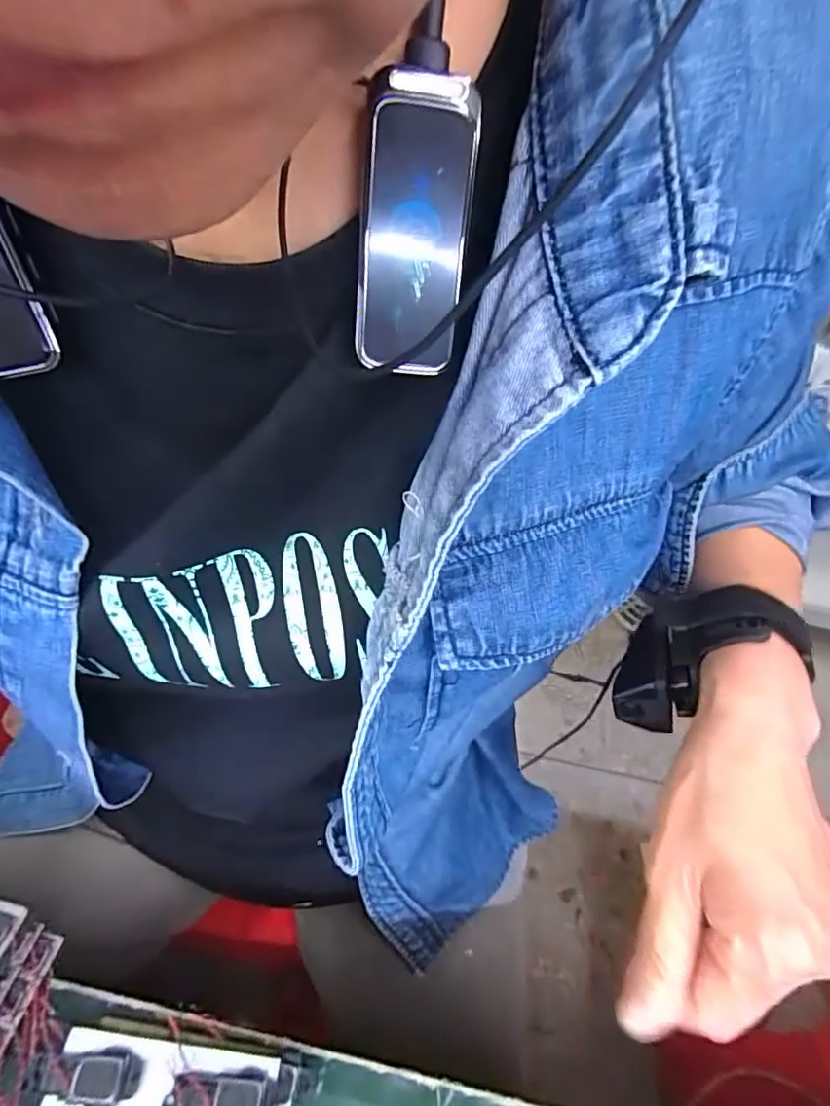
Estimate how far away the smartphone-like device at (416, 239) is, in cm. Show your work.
Opposite edges: (430, 72), (403, 374)
True size ≈ 7.6 cm
Size in the image = √((430 - 403)² + (374 - 72)²) = 303 px
Focal length ≈ 570 px
Depth = focal length · true size / size in the image = 570 · 7.6 / 303 = 14.3 cm
